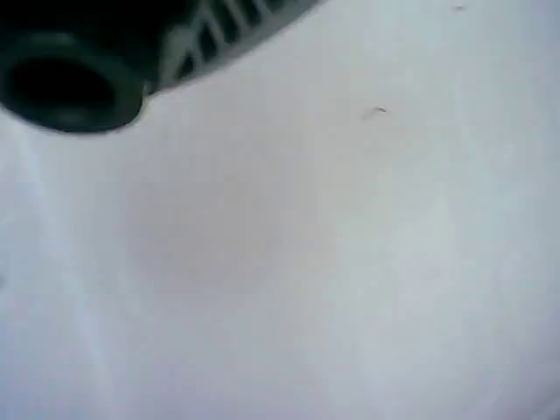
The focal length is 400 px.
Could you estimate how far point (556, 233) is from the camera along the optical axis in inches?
7.82

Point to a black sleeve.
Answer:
(71, 83)

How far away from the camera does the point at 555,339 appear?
0.660ft
